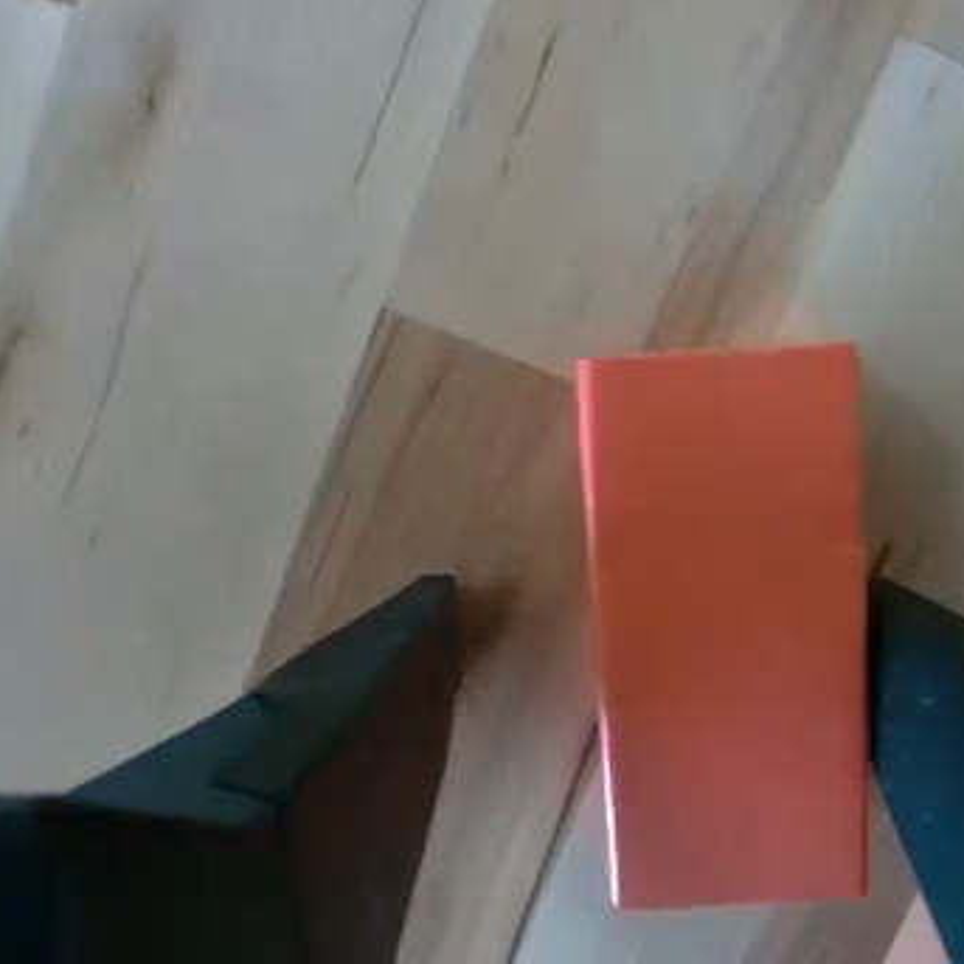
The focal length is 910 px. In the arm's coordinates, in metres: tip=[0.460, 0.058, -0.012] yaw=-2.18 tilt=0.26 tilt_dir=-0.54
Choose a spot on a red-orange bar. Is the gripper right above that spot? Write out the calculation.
Red-orange bar: at (720, 614)
Where the gripper would land: (669, 625)
Offset right in the image ~ 0.005 m
Offset up in the image ~ 0.006 m
Image right, in the arm's axes = (cos(yaw), sin(yaw)) = (cos(-2.18), sin(-2.18)) = (-0.572, -0.820)
Image up, in the arm's axes = (-sin(yaw), cos(yaw)) = (0.820, -0.572)
Move = offset right * image right + offset up * image up = 0.005 * (-0.572, -0.820) + 0.006 * (0.820, -0.572) = (0.002, -0.008) m
Goal = tip + move = (0.460, 0.058) + (0.002, -0.008) = (0.462, 0.050) m
Distance to move = sqrt(0.002**2 + (-0.008)**2) = 0.008 m
Lined up (within 0.02 m)? 0.008 < 0.02, so yes
